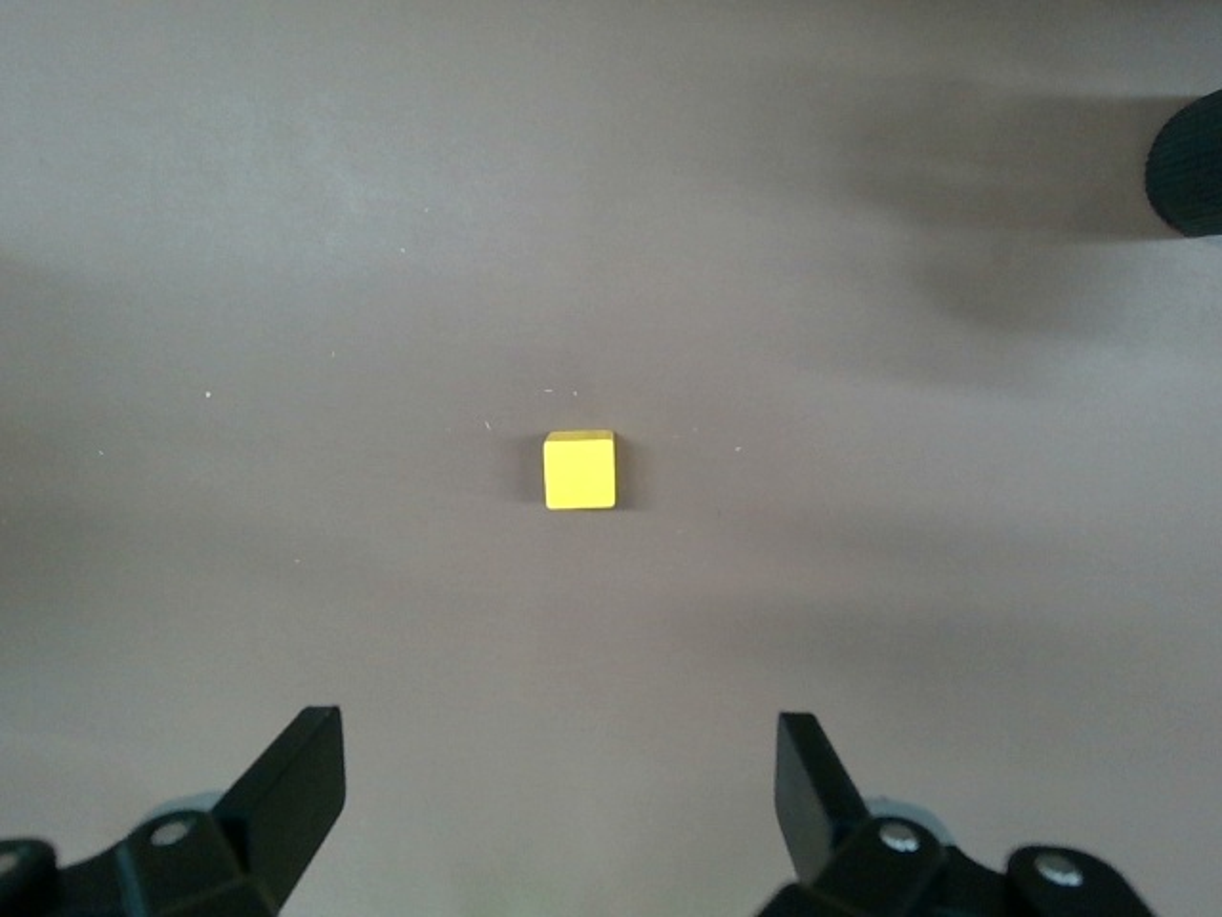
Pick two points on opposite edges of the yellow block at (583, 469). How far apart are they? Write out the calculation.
True span ~ 4.8 cm
Edge pixels: (545, 469), (613, 469)
Apparent span = 613 - 545 = 68 px
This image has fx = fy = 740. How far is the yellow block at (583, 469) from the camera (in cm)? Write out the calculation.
Depth = focal length * true span / apparent span = 740 * 4.8 / 68 = 52.2 cm
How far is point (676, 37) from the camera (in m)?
0.514
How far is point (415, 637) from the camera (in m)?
0.599
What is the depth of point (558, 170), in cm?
53.2
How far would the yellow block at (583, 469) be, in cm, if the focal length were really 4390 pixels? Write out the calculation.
Depth = focal length * true span / apparent span = 4390 * 4.8 / 68 = 309.9 cm
